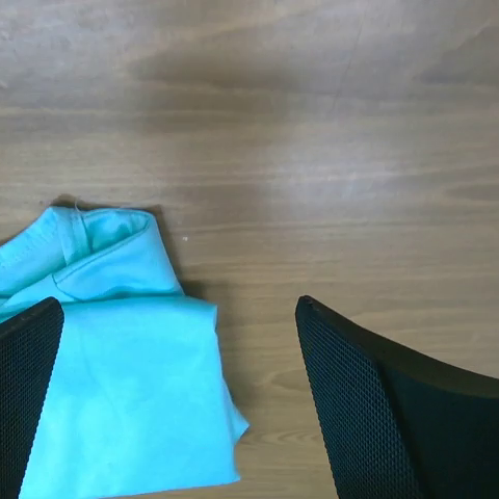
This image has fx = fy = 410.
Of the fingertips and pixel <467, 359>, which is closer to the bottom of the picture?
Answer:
Pixel <467, 359>.
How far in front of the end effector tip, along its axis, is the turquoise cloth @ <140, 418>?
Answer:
0.9 centimetres.
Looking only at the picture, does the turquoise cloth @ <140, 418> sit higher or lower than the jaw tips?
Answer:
Lower.
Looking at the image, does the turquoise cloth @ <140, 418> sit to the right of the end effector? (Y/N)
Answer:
N.
